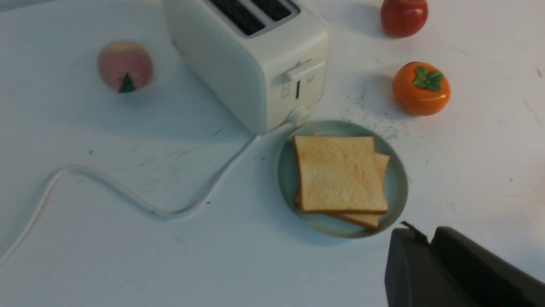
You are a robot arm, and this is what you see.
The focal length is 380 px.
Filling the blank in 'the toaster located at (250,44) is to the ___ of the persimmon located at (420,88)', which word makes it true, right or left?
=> left
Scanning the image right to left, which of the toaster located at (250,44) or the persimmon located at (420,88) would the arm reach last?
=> the toaster
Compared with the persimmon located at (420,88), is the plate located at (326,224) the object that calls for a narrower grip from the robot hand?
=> no
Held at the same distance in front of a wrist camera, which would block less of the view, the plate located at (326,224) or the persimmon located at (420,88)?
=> the persimmon
